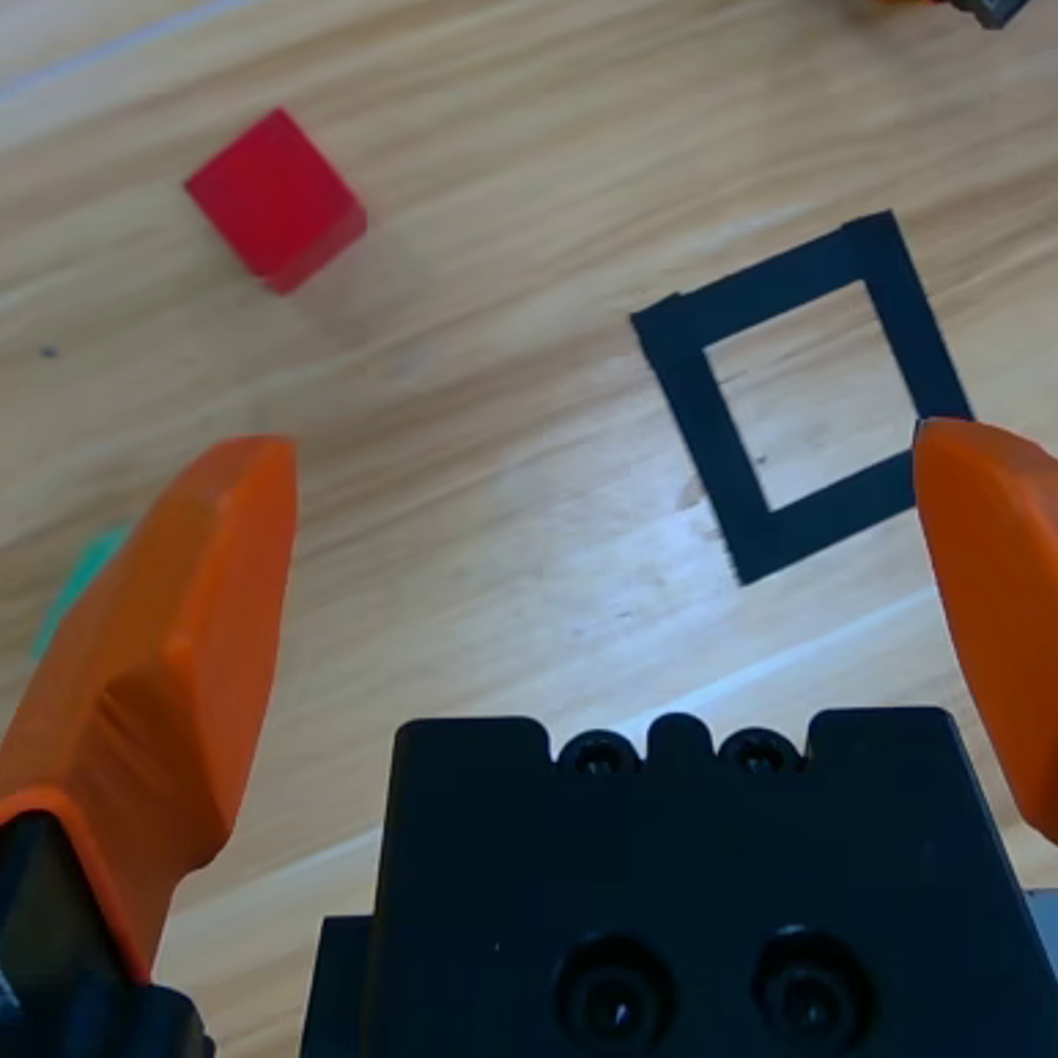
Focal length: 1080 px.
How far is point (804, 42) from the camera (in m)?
0.383
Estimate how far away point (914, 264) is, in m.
0.385
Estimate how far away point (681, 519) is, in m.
0.378
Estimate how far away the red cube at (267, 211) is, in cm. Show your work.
True span ≈ 3.9 cm
Edges: (228, 243), (329, 162)
Span in the image = √((329 - 228)² + (243 - 162)²) = 129 px
Distance from the camera = focal length × true span / span in the image = 1080 × 3.9 / 129 = 32.7 cm
